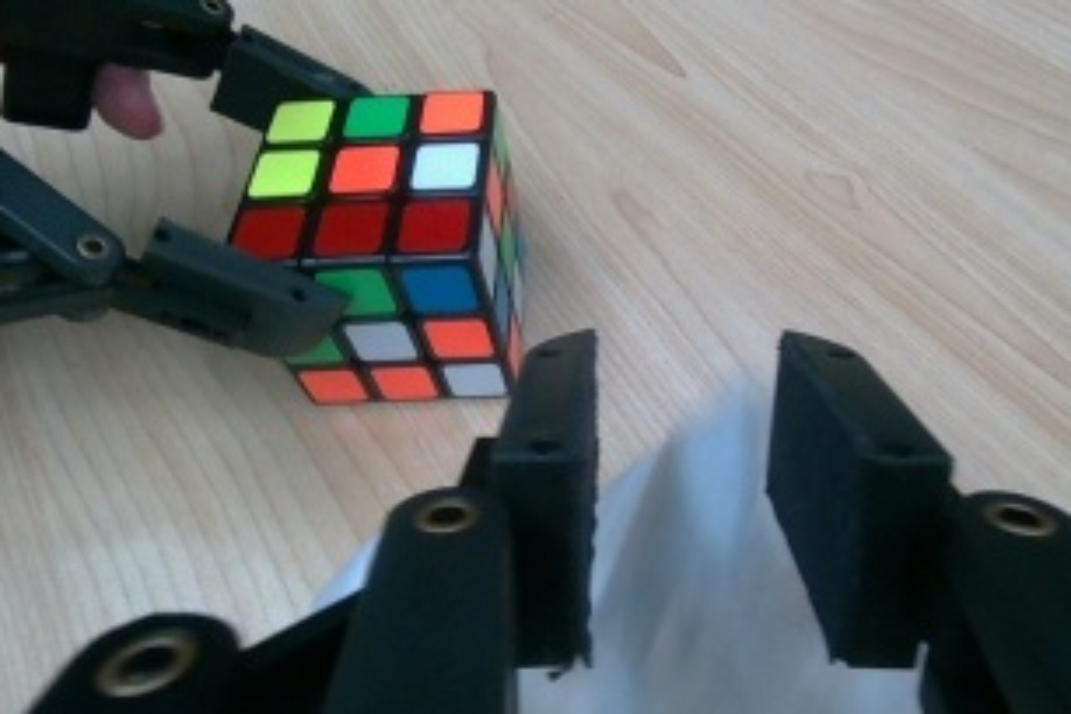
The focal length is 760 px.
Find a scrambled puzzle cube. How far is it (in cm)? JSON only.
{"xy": [379, 204], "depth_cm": 16.6}
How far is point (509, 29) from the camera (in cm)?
29.5
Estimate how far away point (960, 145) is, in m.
0.249
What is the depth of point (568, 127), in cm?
26.2
